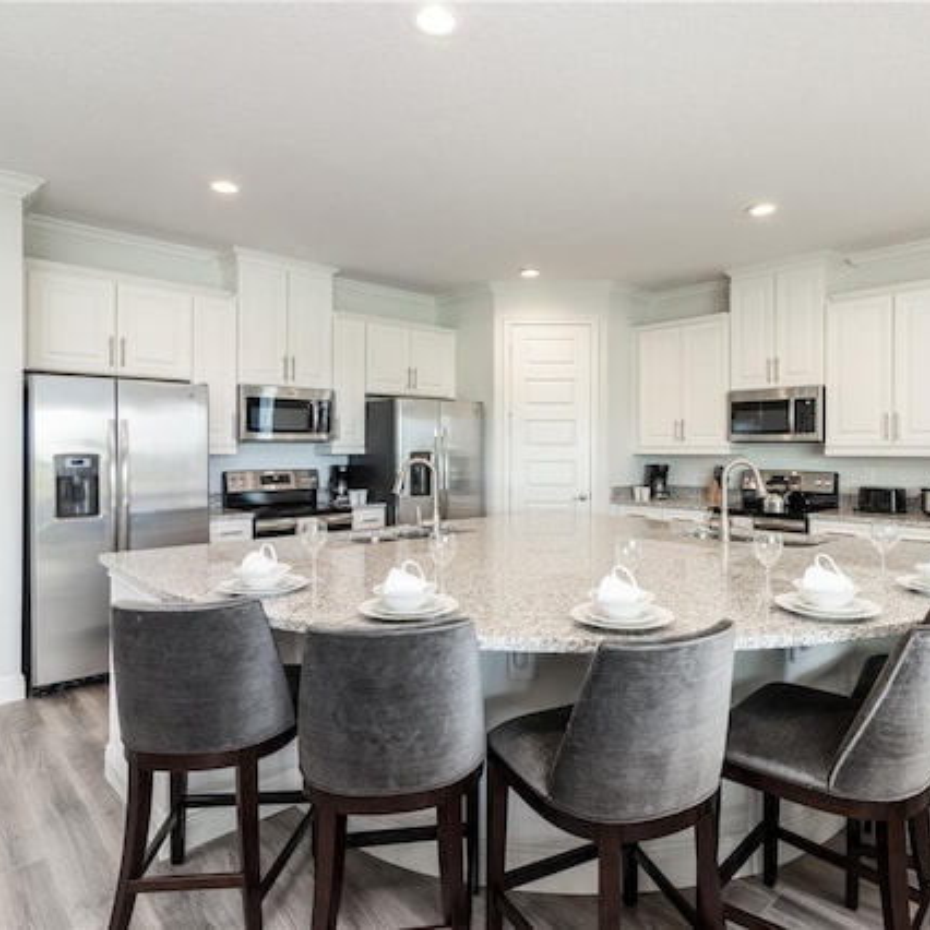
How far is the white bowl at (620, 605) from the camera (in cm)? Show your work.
Edge pixels: (590, 607), (650, 606)
Real size ≈ 14.0 cm
Size in the image = sqrt((650 - 590)^2 + (607 - 606)^2) = 60 px
Focal length ≈ 680 px
Distance from the camera = focal length * real size / size in the image = 680 * 14.0 / 60 = 158.7 cm
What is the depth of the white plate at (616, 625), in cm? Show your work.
Edge pixels: (570, 617), (675, 619)
Real size ≈ 24.3 cm
Size in the image = sqrt((675 - 570)^2 + (619 - 617)^2) = 105 px
Distance from the camera = focal length * real size / size in the image = 680 * 24.3 / 105 = 157.4 cm
